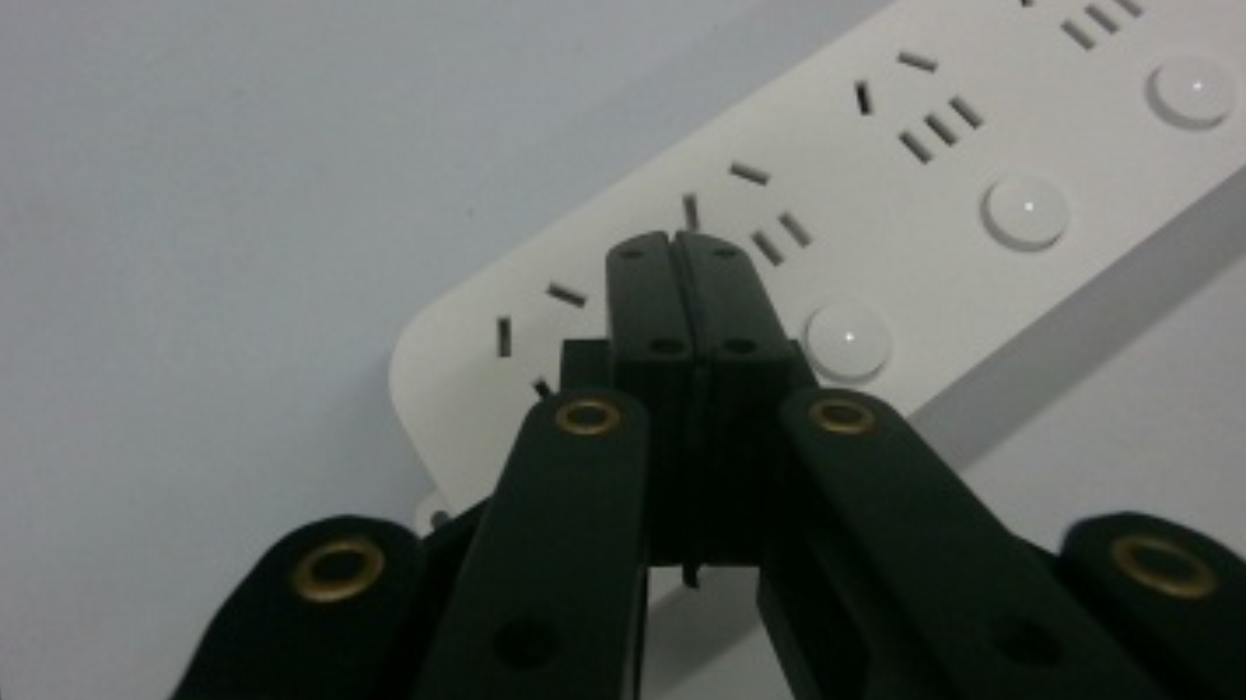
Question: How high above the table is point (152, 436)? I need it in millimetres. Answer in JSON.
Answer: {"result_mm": 0}

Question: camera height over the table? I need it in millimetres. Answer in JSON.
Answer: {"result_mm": 158}

